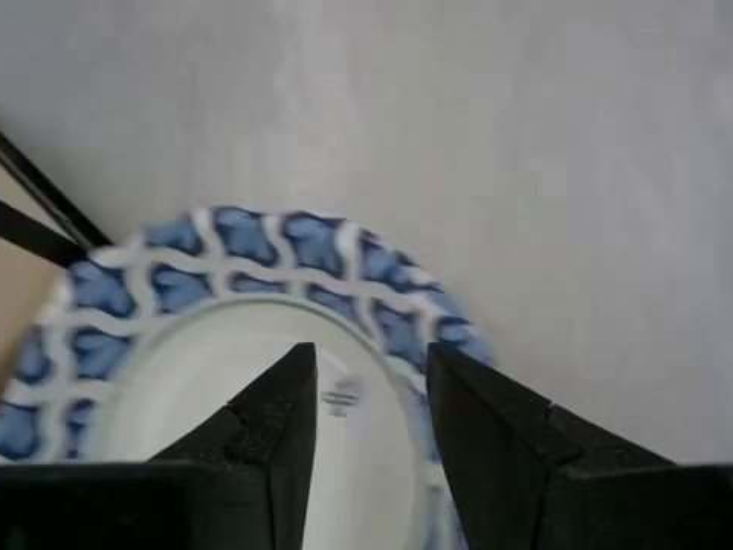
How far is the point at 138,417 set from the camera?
0.189 m

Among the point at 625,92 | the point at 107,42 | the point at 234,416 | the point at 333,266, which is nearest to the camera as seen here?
the point at 234,416

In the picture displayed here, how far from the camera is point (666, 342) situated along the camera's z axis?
190 millimetres

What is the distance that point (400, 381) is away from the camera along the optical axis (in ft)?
0.614

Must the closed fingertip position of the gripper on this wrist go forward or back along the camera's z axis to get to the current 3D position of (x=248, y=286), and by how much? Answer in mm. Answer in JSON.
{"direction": "forward", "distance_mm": 78}

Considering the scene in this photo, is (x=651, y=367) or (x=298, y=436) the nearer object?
(x=298, y=436)

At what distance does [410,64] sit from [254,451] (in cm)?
22.7

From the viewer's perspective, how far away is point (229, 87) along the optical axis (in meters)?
0.260

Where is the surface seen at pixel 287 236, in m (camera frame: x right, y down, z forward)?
(-0.027, -0.013, 0.169)

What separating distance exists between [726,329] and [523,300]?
0.230 feet

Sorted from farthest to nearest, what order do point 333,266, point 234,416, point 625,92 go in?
point 625,92, point 333,266, point 234,416

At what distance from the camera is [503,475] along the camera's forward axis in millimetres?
71

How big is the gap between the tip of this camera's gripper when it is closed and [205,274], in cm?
9.8

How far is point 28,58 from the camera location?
0.957ft

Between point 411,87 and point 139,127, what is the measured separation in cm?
14.7

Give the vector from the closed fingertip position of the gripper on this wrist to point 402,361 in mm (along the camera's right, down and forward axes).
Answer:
(11, 10, 63)

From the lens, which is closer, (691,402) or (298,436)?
(298,436)

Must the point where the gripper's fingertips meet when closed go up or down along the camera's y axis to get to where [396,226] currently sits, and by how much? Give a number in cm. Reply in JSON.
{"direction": "up", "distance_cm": 4.1}

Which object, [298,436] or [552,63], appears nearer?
[298,436]

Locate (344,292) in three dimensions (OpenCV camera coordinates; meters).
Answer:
(-0.008, 0.006, 0.177)

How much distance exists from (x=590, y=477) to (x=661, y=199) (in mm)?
187

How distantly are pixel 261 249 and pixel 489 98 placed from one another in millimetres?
132

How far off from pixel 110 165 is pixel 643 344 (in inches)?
10.30

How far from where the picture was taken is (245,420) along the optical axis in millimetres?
68

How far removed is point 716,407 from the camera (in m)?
0.180

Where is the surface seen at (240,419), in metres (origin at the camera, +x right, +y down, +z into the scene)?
(-0.018, 0.020, 0.068)

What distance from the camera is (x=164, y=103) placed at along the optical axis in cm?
26.4
